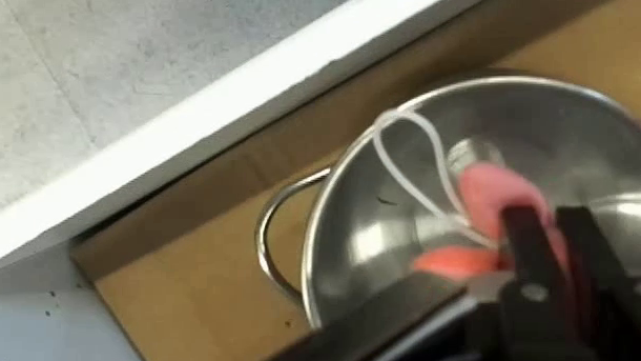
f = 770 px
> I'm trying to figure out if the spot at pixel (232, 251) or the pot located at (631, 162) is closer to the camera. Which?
pot located at (631, 162)
